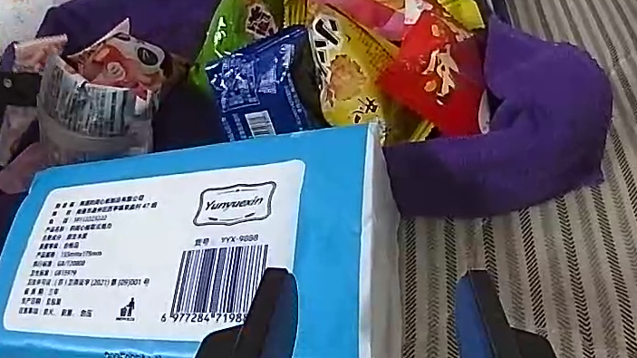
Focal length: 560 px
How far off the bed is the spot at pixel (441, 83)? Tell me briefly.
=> It's 1.5 inches up.
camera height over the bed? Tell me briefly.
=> The camera is at 7.4 inches.
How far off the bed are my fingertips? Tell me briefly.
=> The drop is 2.8 inches.
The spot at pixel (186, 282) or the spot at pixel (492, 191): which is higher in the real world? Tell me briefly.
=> It's the spot at pixel (186, 282).
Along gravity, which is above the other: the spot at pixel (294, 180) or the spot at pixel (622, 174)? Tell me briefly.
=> It's the spot at pixel (294, 180).
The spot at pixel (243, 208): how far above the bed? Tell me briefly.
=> Its height is 2.4 inches.
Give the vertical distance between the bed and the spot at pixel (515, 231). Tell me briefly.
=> It's 0.0 inches up.
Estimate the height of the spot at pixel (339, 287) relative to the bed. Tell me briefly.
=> Its height is 2.3 inches.
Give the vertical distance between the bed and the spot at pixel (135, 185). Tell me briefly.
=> It's 2.3 inches up.
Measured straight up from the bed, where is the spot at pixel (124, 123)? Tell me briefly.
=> Its height is 1.9 inches.
